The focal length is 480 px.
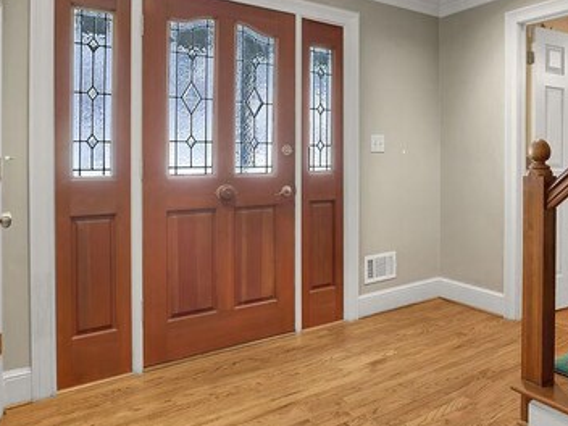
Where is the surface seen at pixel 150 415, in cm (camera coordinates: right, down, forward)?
(-55, 87, 231)

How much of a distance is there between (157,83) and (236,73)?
439mm

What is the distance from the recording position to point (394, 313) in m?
3.46

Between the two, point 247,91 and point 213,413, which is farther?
point 247,91

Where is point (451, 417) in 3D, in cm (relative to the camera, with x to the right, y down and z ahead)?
(73, 88, 206)

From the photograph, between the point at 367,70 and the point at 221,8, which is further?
the point at 367,70

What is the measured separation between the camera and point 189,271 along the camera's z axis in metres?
2.82

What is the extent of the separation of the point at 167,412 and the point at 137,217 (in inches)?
37.3

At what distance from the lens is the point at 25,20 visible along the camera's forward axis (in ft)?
7.69

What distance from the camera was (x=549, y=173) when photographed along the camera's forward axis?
69.1 inches

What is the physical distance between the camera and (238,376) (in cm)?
262

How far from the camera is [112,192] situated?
8.53 ft

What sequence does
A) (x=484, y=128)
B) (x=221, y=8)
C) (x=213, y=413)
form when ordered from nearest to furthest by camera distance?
(x=213, y=413) → (x=221, y=8) → (x=484, y=128)

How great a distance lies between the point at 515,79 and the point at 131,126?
2.40 metres

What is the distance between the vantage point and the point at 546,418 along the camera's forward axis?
5.91 feet

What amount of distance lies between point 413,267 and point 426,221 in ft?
1.20

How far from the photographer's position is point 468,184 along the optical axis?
342 centimetres

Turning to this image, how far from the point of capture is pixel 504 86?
10.1 feet

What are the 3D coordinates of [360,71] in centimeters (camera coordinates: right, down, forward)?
(54, -98, 323)

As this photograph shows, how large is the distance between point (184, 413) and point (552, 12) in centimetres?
302

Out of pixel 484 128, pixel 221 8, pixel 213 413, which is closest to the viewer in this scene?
pixel 213 413

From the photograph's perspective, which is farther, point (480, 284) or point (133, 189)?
point (480, 284)

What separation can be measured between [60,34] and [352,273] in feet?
7.09
